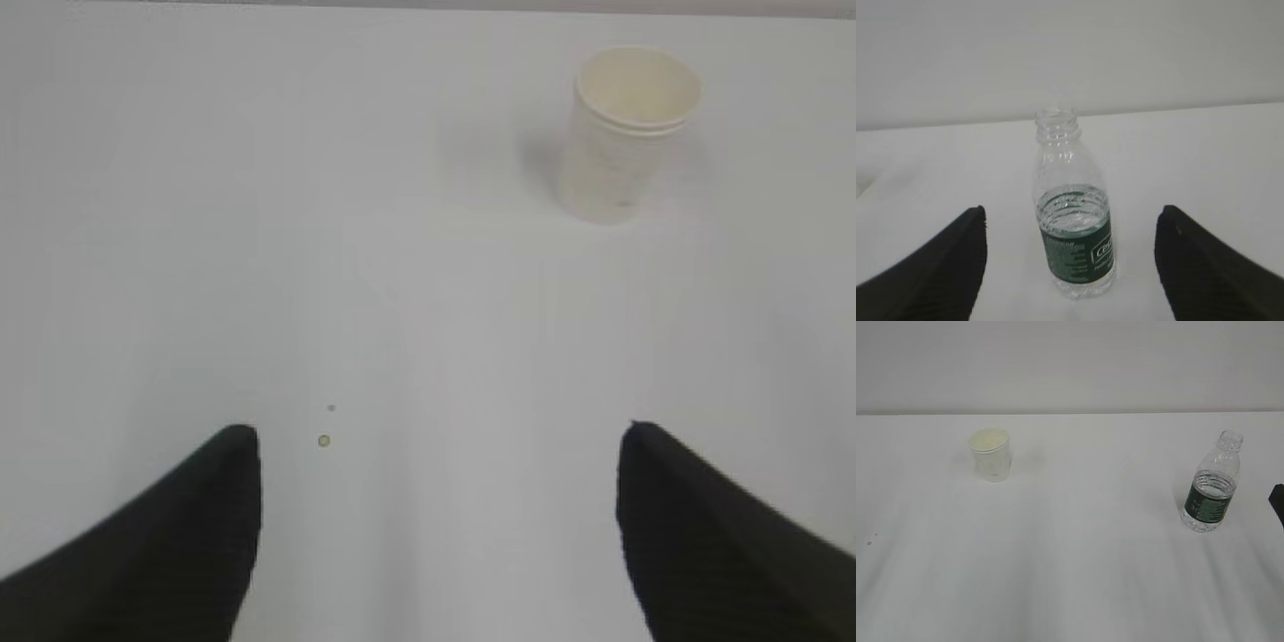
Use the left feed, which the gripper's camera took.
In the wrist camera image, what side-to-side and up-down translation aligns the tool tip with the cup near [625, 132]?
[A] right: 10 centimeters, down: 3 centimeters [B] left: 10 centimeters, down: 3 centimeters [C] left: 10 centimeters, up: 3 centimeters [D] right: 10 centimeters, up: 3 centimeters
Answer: [D] right: 10 centimeters, up: 3 centimeters
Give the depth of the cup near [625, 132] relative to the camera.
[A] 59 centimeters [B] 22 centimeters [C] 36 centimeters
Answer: [C] 36 centimeters
